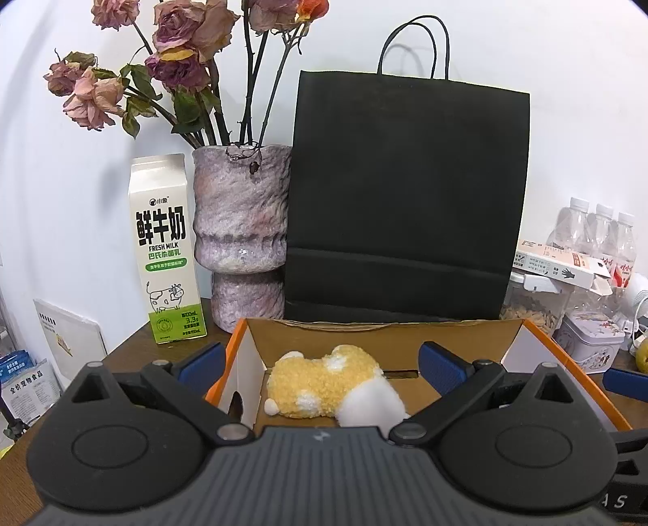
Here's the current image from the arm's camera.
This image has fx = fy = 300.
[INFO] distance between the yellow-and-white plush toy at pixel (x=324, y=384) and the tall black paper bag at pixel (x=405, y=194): 20 centimetres
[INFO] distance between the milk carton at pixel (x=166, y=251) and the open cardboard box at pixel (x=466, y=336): 35 centimetres
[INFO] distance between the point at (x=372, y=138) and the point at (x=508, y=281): 21 centimetres
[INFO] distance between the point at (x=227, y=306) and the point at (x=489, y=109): 38 centimetres
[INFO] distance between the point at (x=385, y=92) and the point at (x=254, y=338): 28 centimetres
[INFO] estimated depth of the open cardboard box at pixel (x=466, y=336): 30 centimetres
